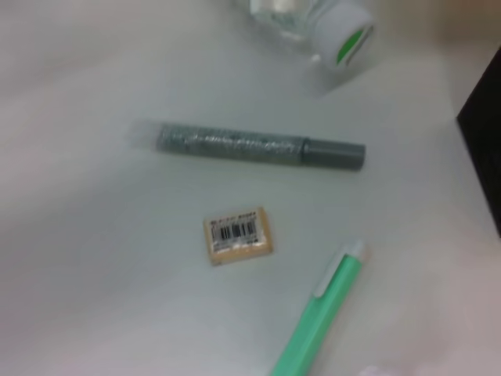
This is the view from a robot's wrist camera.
The real-world length of the grey glue stick located at (258, 146) comes to approximately 120 millimeters.
The width across the grey glue stick located at (258, 146) works out to 16 millimeters.
The straight-line distance between the eraser located at (239, 236) and the green art knife located at (321, 321) is 56 millimeters.
